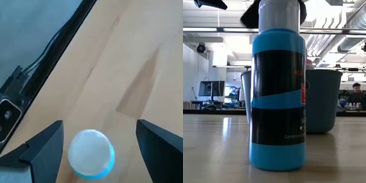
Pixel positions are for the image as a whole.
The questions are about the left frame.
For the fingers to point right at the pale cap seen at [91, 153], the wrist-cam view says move down.
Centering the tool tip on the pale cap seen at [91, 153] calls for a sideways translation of 0.8 cm left.
